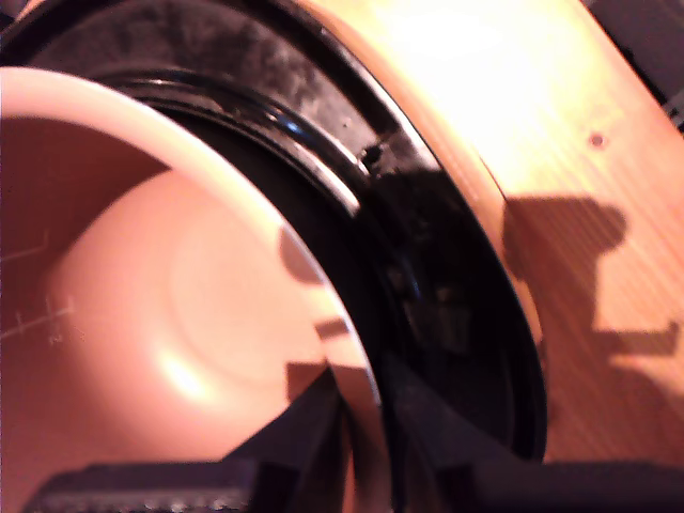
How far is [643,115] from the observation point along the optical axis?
0.261 metres

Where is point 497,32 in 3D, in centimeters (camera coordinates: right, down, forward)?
(8.4, -12.3, 26.8)

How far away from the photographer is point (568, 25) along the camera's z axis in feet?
0.848

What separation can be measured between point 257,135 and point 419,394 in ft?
0.240

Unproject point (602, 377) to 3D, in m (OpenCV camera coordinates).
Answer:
(0.156, 0.075, 0.296)

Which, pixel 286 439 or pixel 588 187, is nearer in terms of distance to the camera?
pixel 286 439

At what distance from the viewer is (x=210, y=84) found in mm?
124

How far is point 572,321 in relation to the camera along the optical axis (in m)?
0.294

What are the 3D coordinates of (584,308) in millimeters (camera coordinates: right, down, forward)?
(142, 32, 290)

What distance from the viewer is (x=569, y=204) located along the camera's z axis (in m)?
0.280

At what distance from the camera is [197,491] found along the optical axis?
0.055 metres

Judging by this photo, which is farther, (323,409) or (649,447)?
(649,447)

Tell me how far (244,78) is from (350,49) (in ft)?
0.092

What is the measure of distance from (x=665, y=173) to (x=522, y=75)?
9.4cm

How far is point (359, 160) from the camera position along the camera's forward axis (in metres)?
0.120

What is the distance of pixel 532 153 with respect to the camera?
0.278 metres

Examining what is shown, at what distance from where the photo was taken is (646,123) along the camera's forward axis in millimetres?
261

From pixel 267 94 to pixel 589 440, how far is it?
0.973 ft

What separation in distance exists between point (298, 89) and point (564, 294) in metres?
0.233
